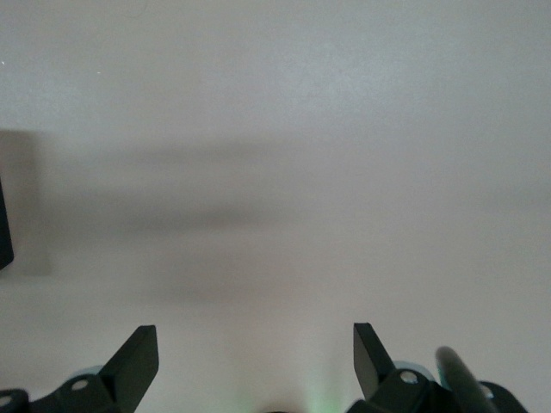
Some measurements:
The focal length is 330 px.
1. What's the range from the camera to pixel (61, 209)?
56.3 cm.
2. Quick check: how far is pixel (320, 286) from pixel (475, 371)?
36.0 cm.
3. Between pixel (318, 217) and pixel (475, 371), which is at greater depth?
Pixel (475, 371).
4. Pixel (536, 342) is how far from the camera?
62.1 cm.
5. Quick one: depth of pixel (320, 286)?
59.6 cm.
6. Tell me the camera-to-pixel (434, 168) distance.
53.1 cm.
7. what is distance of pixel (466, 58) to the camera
48.3 cm.
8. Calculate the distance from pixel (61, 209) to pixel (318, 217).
43.6 cm.
